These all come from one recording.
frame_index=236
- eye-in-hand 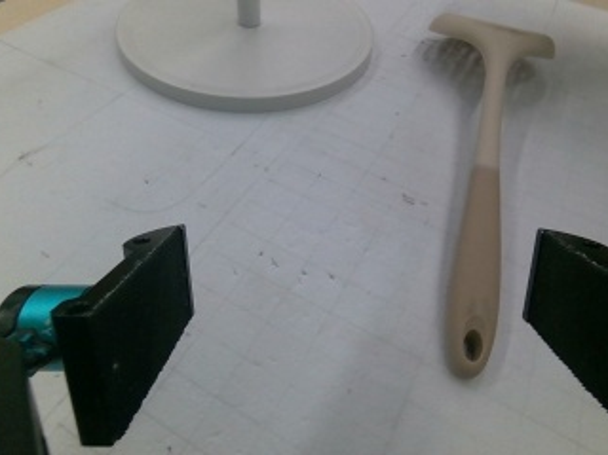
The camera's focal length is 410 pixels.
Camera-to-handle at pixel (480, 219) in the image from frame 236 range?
It's roughly 22 centimeters from the lens.
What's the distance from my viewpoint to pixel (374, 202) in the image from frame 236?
About 25 centimeters from the camera.
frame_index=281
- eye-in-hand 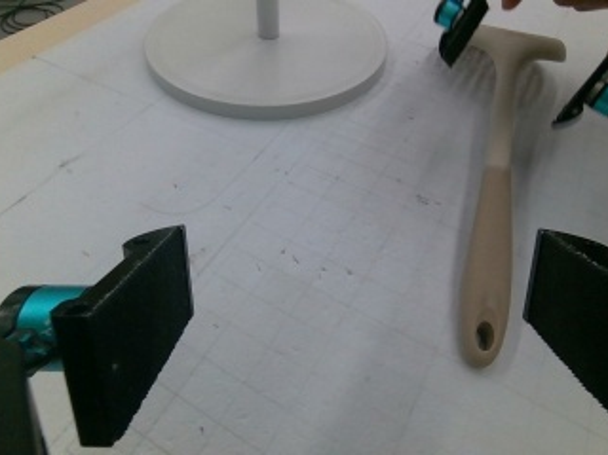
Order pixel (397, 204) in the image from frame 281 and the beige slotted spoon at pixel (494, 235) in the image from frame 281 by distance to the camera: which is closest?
The beige slotted spoon at pixel (494, 235) in the image from frame 281 is closer to the camera.
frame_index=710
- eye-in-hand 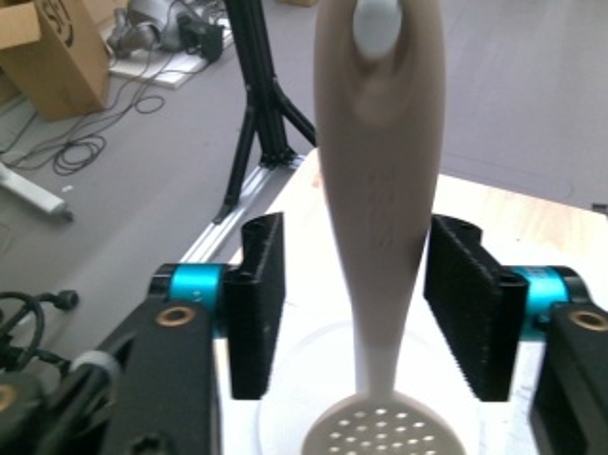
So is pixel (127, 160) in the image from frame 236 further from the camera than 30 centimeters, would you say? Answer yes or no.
no
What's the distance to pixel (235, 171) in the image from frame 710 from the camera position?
It's 144 centimeters away.
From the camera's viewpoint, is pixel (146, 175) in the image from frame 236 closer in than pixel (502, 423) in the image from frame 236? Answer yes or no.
no
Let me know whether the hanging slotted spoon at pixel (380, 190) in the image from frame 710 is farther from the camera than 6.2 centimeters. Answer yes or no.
yes
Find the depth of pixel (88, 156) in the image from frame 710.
Depth: 180 centimeters.
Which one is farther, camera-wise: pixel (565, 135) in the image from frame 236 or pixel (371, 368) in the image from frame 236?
Pixel (565, 135) in the image from frame 236 is further away.
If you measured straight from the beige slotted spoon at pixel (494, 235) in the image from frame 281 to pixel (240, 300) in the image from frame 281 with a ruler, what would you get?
Close to 14 centimeters.
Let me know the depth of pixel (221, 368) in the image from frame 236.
18 centimeters, roughly.
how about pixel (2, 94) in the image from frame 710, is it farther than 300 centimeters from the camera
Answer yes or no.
no
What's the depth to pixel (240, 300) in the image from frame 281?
22 centimeters or so.
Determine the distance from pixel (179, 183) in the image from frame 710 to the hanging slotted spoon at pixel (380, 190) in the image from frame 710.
Somewhere around 161 centimeters.
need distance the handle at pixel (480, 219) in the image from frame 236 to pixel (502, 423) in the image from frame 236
10 centimeters or so.
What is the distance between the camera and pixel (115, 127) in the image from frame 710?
I'd say 191 centimeters.
